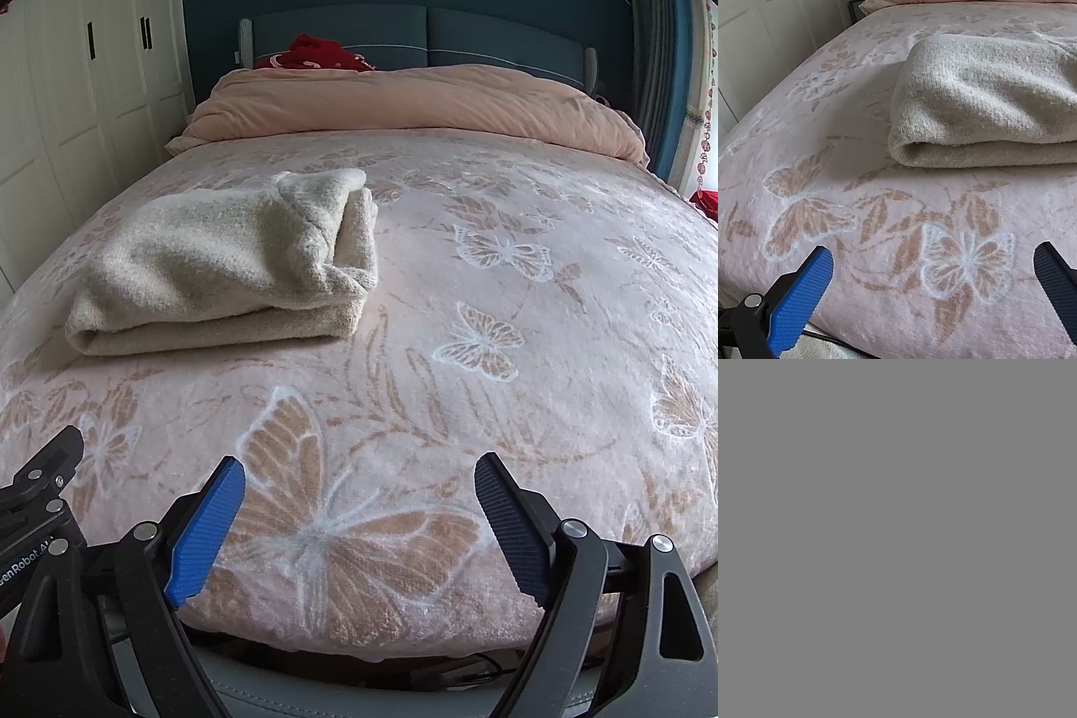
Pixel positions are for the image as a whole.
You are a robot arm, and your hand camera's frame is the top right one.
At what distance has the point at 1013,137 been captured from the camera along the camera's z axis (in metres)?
0.19

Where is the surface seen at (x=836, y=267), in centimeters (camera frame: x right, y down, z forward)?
(-4.9, 6.8, 18.9)

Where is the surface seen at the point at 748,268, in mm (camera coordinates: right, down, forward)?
(-144, 84, 205)

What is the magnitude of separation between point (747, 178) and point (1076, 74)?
39.7 cm

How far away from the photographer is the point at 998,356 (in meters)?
0.12

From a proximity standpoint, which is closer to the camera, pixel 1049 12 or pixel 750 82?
pixel 1049 12

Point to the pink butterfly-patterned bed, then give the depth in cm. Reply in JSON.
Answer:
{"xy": [966, 259], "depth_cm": 17.0}

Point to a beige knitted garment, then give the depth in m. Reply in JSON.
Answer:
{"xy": [1010, 106], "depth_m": 0.191}

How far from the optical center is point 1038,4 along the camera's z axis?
0.67 metres

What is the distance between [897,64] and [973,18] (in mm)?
350

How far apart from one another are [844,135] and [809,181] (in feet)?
0.24

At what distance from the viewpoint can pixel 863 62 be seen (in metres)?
0.46

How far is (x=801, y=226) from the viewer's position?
22.2 centimetres

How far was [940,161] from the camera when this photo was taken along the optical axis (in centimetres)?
21.8

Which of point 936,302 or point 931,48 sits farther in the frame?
point 931,48

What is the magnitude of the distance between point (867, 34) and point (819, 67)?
0.20 m

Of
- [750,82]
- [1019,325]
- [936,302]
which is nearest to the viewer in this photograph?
[1019,325]

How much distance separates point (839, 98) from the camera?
0.37 metres

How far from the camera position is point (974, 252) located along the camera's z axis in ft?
0.56
